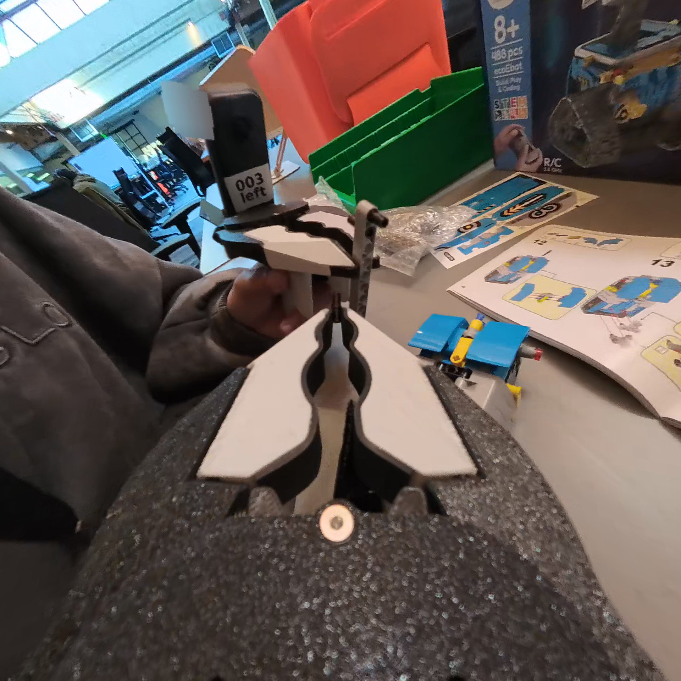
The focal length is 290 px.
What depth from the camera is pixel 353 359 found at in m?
0.103

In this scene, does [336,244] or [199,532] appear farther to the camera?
[336,244]

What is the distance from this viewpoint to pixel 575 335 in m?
0.198

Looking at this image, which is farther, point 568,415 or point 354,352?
point 568,415

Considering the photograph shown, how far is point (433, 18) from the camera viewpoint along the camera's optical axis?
508 mm

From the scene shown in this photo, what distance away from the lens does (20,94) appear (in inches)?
164.80

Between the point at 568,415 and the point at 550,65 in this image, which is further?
the point at 550,65

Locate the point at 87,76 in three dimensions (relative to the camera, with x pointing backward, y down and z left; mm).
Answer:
(-4461, -4117, 3951)

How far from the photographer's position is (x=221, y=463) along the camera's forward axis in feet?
0.216

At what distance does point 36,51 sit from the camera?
4.036 metres

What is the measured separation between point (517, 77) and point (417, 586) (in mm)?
474

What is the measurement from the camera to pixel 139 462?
263 mm

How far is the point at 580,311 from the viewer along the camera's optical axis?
0.210 meters

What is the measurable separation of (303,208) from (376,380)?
18.5cm

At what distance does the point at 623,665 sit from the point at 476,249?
13.53 inches

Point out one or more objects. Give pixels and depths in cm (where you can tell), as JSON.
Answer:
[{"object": "beam", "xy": [364, 258], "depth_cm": 14.2}, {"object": "kit box", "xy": [589, 85], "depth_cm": 27.5}, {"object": "small black pin", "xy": [336, 304]}, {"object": "green bin", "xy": [398, 158], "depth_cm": 39.6}, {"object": "blue partly built model", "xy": [475, 343], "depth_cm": 17.9}]

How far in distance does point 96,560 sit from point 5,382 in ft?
0.777

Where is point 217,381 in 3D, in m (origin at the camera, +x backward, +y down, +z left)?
(-0.338, 0.048, 0.146)
